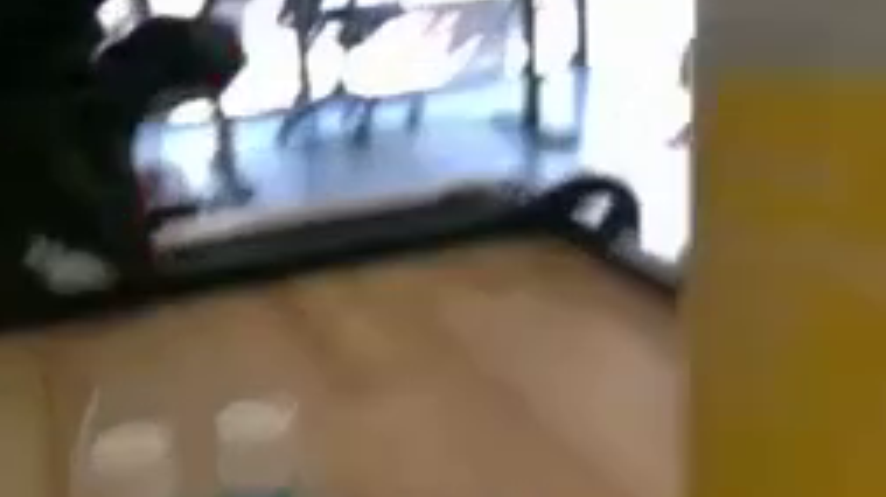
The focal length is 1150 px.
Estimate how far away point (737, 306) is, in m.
0.310
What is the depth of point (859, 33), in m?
0.262
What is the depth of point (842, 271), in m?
0.285
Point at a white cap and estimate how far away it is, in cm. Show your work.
Pixel: (127, 456)
Edges: (89, 470), (176, 470)
Span in the image = 176 - 89 = 87 px
Physical span ~ 2.4 cm
Distance from the camera = focal length * physical span / span in the image = 1150 * 2.4 / 87 = 31.7 cm
